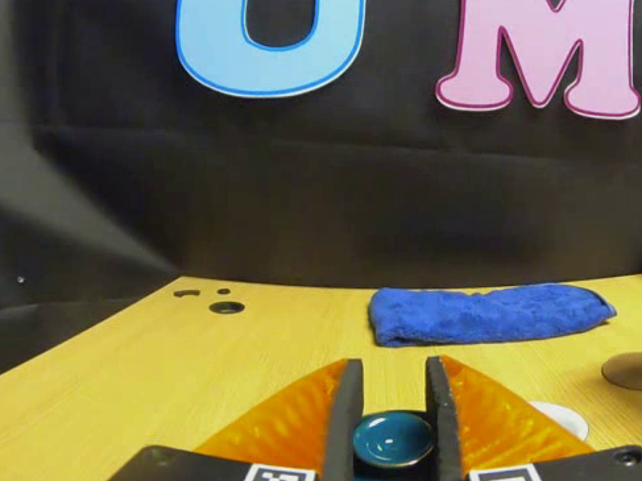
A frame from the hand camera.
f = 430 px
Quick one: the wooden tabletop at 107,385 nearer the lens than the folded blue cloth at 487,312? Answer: yes
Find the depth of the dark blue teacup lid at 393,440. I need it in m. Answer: 0.110 m
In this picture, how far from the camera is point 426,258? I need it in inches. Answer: 27.8 in
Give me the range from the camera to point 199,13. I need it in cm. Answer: 53.6 cm
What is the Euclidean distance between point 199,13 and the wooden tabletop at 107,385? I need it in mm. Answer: 565 mm
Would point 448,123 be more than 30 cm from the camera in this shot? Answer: yes
